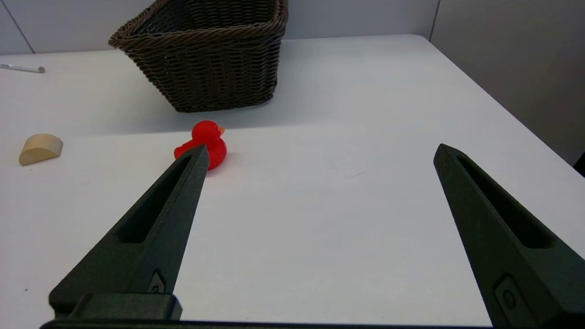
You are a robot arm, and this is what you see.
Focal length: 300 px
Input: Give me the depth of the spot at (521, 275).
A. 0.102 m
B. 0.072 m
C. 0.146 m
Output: B.
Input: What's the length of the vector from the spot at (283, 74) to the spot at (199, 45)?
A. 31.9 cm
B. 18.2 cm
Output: B.
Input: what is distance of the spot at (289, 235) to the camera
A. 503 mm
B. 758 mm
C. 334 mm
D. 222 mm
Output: D.
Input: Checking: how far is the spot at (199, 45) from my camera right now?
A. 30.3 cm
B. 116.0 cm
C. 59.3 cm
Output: A.
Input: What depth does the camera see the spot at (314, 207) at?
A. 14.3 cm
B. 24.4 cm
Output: B.
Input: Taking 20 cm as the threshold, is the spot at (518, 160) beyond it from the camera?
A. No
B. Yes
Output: B.
